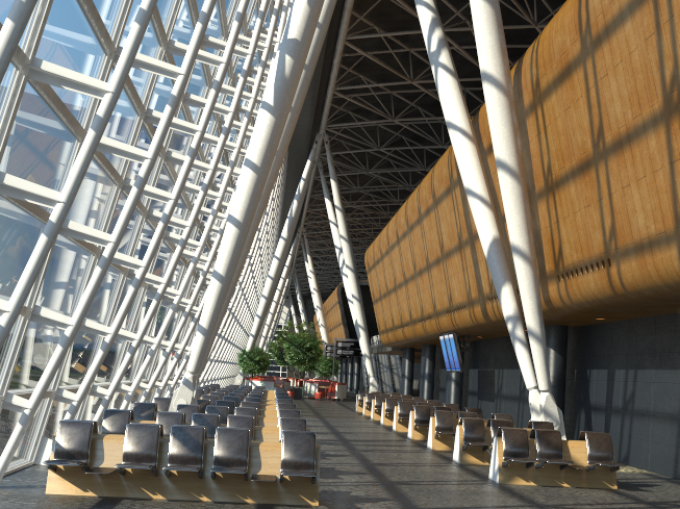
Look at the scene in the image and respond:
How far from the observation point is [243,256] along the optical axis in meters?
20.3

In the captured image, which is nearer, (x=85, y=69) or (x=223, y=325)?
(x=85, y=69)

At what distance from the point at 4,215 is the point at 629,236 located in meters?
9.44

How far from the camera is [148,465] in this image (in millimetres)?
10238

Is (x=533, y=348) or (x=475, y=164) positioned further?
(x=475, y=164)

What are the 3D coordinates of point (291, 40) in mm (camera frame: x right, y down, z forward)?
(-938, -4040, 17949)

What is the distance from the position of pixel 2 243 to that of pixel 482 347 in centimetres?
2473

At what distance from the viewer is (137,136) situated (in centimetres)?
1417

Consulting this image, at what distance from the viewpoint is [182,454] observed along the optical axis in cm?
1075

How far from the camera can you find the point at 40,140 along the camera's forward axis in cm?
986

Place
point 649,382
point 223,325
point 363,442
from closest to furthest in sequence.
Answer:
point 649,382 → point 363,442 → point 223,325

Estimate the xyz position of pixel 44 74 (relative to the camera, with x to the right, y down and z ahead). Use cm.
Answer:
(-276, -167, 873)

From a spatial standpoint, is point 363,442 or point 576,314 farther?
point 363,442

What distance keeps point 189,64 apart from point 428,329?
906 inches

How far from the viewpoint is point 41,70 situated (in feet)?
28.5

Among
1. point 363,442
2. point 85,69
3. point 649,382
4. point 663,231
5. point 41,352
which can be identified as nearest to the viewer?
point 85,69

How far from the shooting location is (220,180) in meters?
27.1

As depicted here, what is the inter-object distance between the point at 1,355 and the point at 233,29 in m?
6.42

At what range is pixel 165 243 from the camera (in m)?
20.3

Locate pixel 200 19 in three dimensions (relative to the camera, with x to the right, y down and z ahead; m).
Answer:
(-1.72, -2.88, 11.64)

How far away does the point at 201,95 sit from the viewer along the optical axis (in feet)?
63.6

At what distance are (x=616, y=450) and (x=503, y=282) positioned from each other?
4360 mm

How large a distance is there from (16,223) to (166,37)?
527cm
